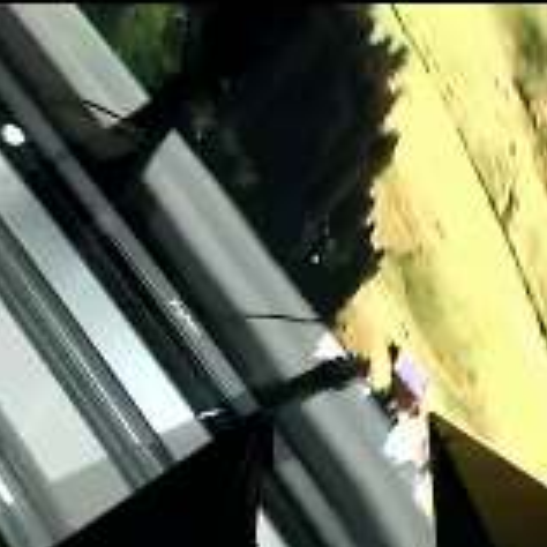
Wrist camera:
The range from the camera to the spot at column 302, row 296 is 35.8cm.
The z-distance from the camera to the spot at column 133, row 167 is 37.7cm.
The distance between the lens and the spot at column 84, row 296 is 38.1cm.
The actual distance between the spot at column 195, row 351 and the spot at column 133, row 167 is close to 9.1cm.
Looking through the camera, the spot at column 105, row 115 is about 37.9cm away.
